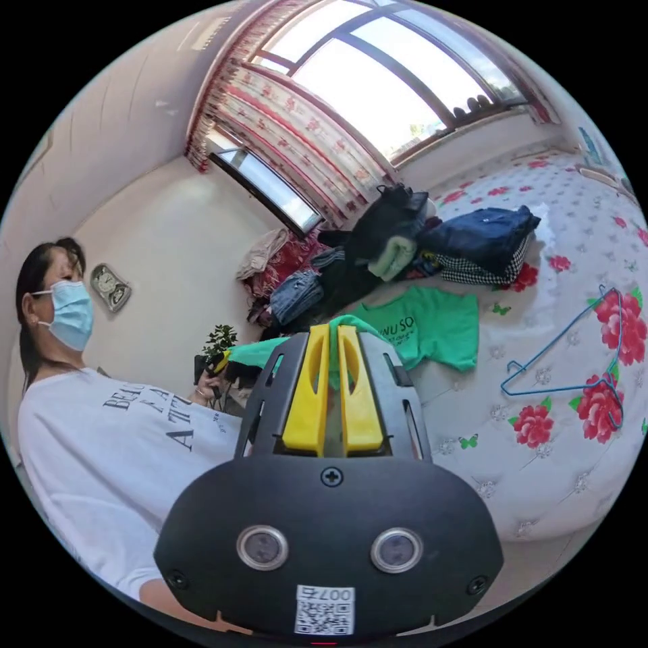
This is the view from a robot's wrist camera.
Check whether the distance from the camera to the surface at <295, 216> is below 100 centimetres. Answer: nope
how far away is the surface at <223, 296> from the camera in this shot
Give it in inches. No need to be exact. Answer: 73
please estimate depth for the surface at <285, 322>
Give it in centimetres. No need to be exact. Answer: 119
